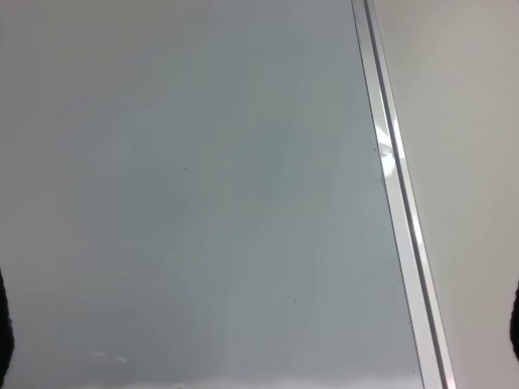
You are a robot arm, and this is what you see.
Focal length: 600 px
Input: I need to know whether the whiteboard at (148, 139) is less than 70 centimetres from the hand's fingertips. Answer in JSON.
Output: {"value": true}
